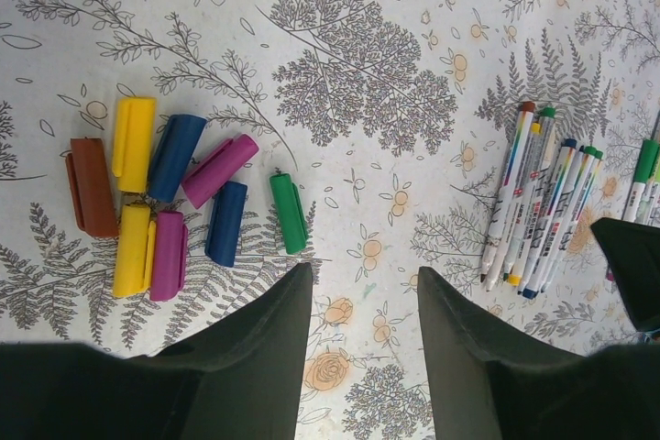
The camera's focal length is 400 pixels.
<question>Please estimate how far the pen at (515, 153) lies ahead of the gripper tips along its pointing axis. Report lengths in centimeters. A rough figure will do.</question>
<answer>~14 cm</answer>
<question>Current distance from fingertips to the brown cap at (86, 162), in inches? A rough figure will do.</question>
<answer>~5 in</answer>
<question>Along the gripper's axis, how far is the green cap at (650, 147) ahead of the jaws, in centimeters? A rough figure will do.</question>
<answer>~22 cm</answer>
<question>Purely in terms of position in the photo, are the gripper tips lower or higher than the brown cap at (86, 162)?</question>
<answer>lower</answer>
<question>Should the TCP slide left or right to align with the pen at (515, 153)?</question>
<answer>right</answer>
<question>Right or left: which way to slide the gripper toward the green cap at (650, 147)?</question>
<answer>right</answer>
